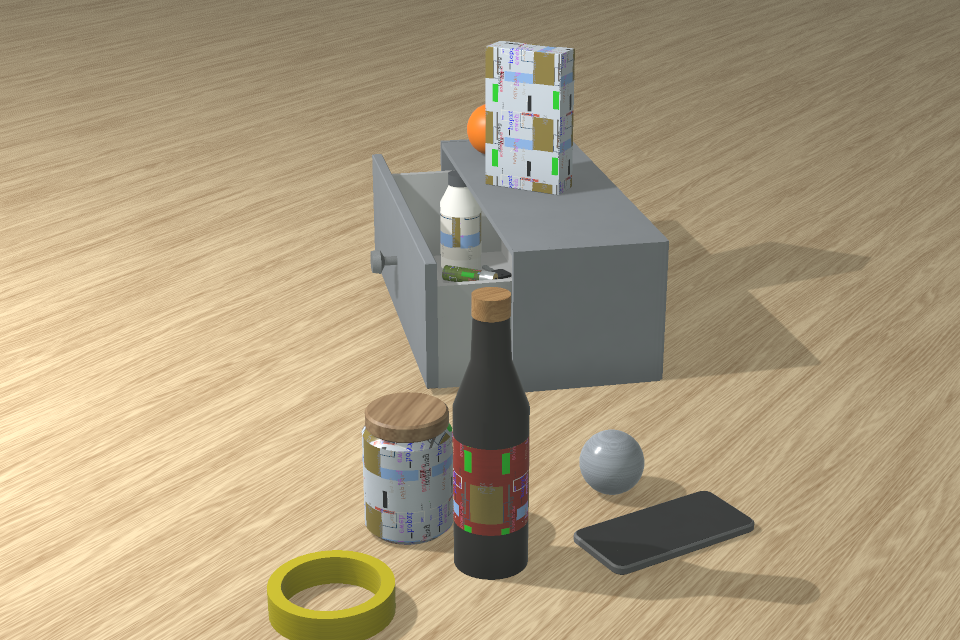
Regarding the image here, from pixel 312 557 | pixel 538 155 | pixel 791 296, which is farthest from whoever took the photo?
pixel 791 296

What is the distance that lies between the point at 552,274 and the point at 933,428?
0.394 m

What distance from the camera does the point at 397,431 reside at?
46.88 inches

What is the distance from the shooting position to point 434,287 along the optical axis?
1.459 m

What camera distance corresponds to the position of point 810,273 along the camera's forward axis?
1.829m

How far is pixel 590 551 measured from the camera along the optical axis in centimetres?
121.4

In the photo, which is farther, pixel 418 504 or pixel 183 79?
pixel 183 79

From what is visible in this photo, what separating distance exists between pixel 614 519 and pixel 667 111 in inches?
56.57

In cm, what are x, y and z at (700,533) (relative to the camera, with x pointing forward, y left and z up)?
(123.3, -18.2, -17.6)

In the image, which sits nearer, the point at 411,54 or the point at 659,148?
the point at 659,148

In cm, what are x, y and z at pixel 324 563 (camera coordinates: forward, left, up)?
(117.0, 12.2, -19.1)

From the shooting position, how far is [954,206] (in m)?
2.077

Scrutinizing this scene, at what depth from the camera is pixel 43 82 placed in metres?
2.785

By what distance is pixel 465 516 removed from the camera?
3.838 feet

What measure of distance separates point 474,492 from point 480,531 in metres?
0.034

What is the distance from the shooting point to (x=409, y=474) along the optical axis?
1202mm

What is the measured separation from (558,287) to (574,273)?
0.021 meters
